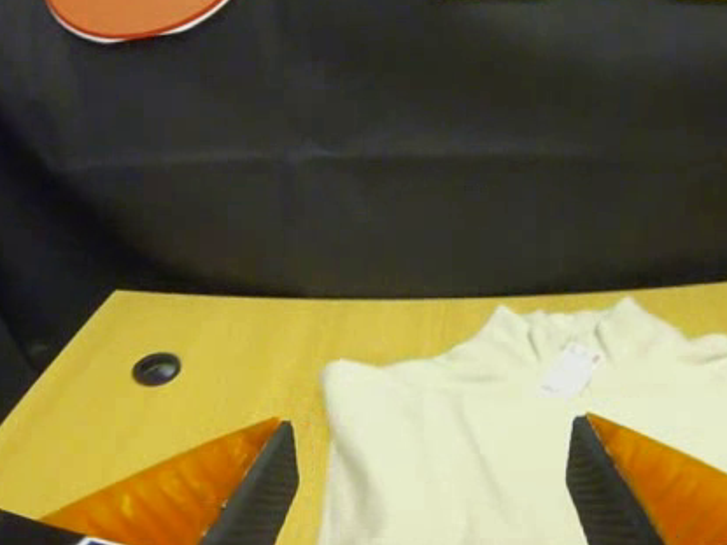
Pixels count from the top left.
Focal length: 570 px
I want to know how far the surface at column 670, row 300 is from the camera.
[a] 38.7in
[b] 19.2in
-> b
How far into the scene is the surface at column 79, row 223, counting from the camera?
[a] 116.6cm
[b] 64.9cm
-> b
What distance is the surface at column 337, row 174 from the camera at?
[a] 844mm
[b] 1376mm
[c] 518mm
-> c
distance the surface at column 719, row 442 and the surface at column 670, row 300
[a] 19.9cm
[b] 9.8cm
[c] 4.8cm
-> a
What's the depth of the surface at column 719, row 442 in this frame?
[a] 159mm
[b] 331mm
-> b
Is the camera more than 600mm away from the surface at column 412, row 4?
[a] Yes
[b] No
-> b
